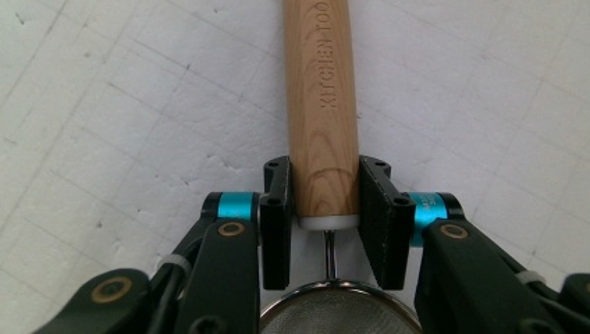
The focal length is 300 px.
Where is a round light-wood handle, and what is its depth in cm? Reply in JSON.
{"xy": [320, 105], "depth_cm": 8.5}
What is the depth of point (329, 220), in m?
0.083
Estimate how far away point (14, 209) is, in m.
0.111
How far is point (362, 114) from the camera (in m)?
0.111
